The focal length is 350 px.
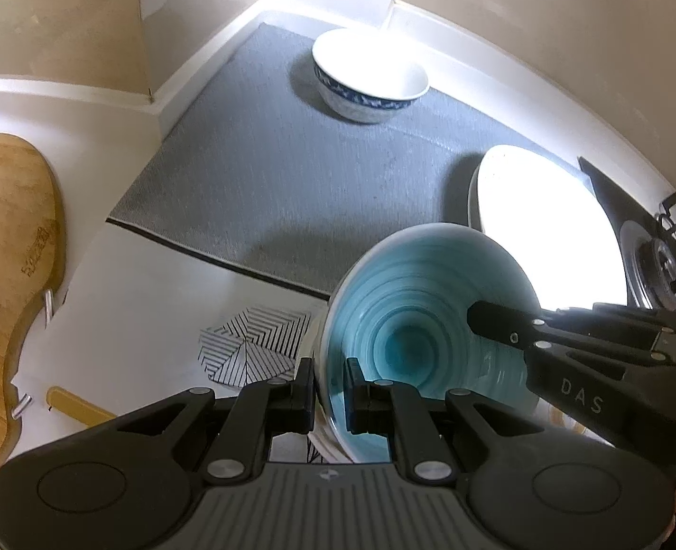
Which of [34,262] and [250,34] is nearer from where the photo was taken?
[34,262]

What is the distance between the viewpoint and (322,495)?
0.05 m

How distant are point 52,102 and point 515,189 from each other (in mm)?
463

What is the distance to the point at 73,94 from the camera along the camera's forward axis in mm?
209

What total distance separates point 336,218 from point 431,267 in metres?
0.13

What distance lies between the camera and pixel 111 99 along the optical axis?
0.703 feet

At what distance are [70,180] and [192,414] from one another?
0.906 feet

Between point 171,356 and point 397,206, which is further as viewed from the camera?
point 397,206

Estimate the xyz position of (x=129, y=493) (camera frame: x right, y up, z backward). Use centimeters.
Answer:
(-3.7, -3.9, -4.6)

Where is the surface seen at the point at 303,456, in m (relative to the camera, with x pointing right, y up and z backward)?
(-0.021, -0.111, -0.197)

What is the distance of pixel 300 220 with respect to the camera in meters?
0.27

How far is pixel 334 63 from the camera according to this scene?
0.989ft

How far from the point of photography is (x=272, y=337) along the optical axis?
22.8cm

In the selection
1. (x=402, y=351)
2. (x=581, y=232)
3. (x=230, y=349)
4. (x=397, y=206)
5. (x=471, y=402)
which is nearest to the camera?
(x=471, y=402)

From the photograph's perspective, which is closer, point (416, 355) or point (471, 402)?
point (471, 402)

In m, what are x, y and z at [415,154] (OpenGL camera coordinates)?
(0.077, 0.119, -0.330)

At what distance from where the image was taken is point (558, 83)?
1.415 feet

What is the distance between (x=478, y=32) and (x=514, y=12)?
0.07 meters

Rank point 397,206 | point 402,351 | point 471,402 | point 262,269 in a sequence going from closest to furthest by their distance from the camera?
point 471,402 < point 402,351 < point 262,269 < point 397,206

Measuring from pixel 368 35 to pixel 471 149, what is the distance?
0.17 metres

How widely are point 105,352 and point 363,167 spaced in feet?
0.83

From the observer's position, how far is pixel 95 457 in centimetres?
5.3

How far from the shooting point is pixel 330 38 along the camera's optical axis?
0.29 meters
